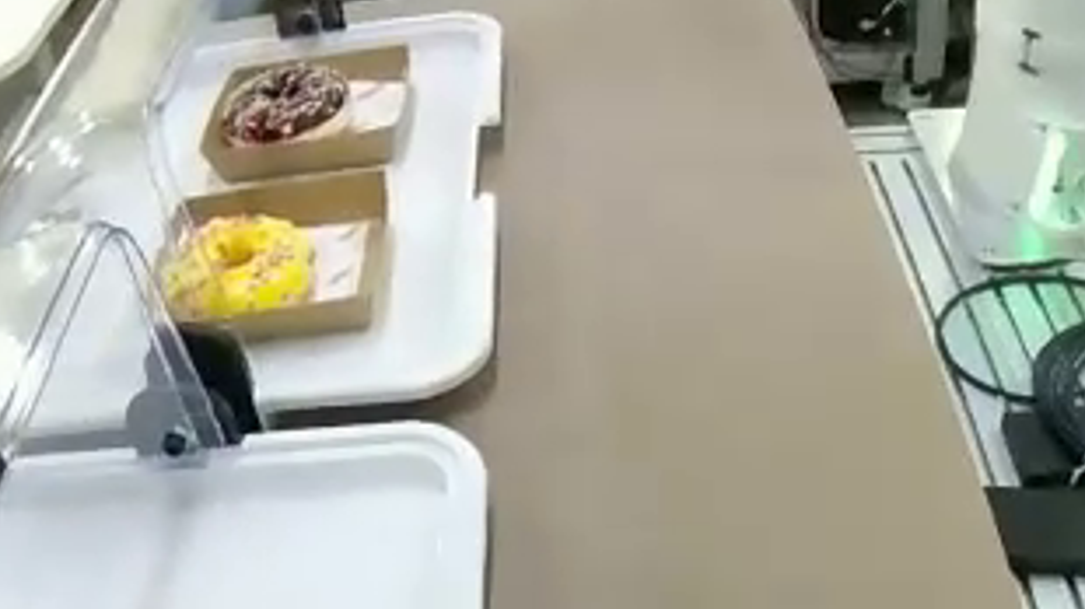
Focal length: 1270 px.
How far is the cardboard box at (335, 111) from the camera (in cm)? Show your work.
Physical span ~ 14.6 cm
Edge pixels: (205, 125), (407, 104)
Apparent span = sqrt((407 - 205)**2 + (125 - 104)**2) = 203 px
Distance from the camera = focal length * physical span / apparent span = 1270 * 14.6 / 203 = 91.3 cm
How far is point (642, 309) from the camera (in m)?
0.71
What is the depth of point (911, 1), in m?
2.53
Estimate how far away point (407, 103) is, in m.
0.89
